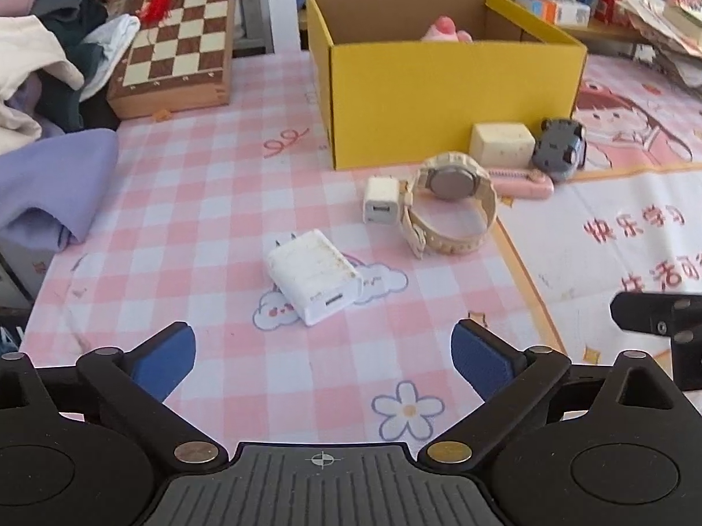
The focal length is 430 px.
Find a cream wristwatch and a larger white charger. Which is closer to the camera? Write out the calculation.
Cream wristwatch: pixel (450, 176), depth ≈ 32.4 cm
Larger white charger: pixel (315, 277), depth ≈ 26.3 cm
Depths: 26.3 < 32.4
Closer: larger white charger
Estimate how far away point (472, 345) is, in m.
0.119
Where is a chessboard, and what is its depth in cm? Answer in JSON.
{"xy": [177, 61], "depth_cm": 46.4}
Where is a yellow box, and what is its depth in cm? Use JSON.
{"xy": [399, 100], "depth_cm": 34.1}
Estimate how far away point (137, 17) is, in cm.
49.9
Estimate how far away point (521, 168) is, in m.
0.360
